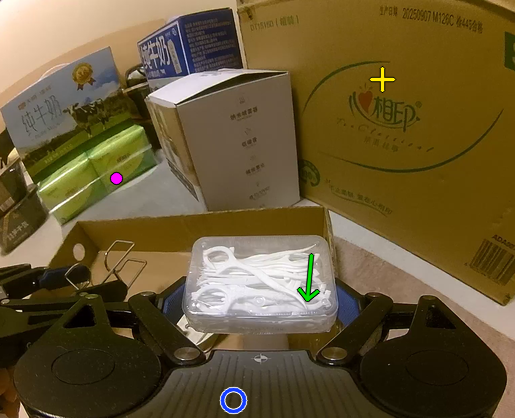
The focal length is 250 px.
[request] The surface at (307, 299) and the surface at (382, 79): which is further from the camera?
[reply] the surface at (382, 79)
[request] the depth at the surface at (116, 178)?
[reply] roughly 45.6 centimetres
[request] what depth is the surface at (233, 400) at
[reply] roughly 4.0 centimetres
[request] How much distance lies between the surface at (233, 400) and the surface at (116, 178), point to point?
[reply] roughly 51.5 centimetres
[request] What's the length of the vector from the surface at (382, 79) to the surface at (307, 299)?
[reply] roughly 18.5 centimetres
